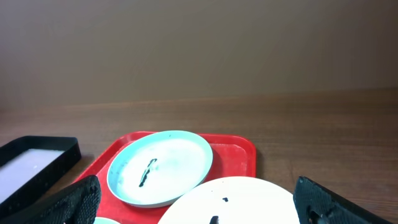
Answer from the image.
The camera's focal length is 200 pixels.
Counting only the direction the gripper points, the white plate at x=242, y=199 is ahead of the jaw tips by 0.128 m.
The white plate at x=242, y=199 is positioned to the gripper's right.
